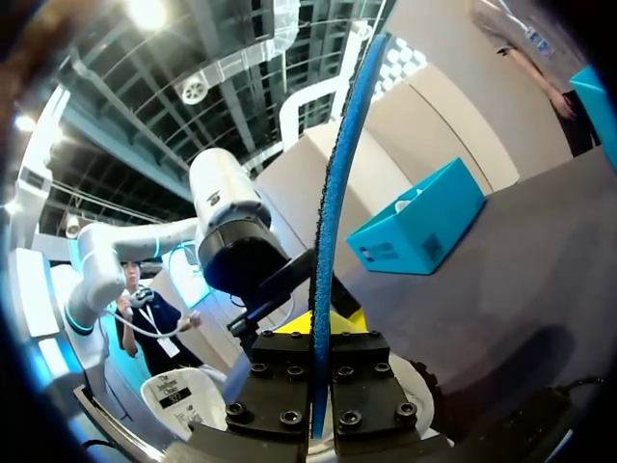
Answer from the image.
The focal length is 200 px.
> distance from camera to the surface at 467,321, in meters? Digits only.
0.185
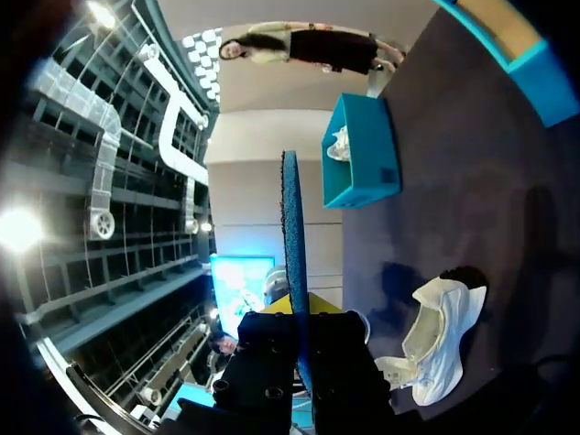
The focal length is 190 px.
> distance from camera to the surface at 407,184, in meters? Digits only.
0.411
